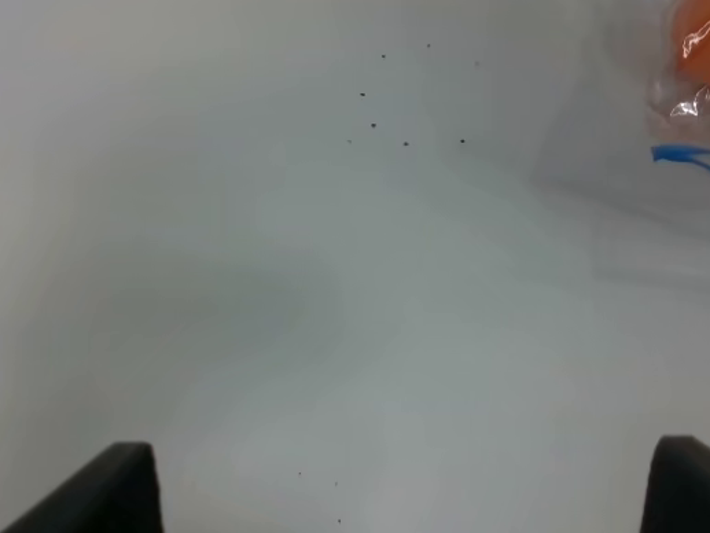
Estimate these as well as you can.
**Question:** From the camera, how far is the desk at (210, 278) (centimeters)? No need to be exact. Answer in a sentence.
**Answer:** Measured from the camera, the desk at (210, 278) is 43 cm away.

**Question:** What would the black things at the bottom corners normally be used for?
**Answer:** They look like gripper fingers, which are used for grasping and picking things up.

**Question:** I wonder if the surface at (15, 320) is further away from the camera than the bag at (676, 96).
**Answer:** nope

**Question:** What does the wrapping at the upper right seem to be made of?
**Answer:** It looks like clear, shiny plastic.

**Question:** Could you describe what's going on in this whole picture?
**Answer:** The view is mostly a smooth, pale grey surface scattered with a few small dark specks. Something wrapped is partly visible at the upper right edge, with a blue strip just beneath it. Two blurry black shapes, probably the gripper's fingers, poke in from the bottom corners.

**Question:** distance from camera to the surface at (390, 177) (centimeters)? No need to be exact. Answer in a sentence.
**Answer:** By my estimate, the surface at (390, 177) is 45 cm from the camera.

